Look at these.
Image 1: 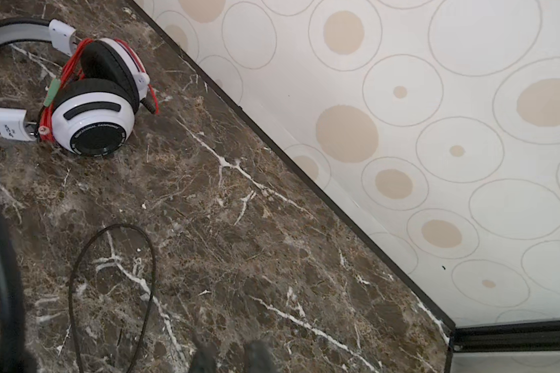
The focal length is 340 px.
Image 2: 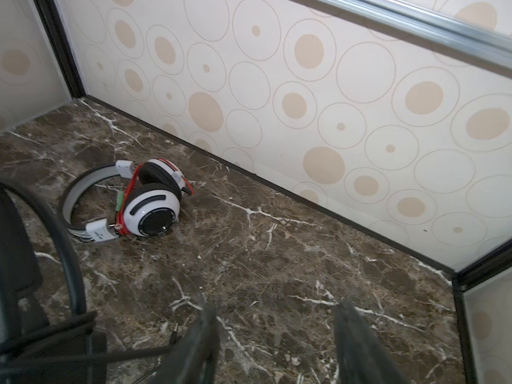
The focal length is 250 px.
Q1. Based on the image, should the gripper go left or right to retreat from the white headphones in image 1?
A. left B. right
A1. B

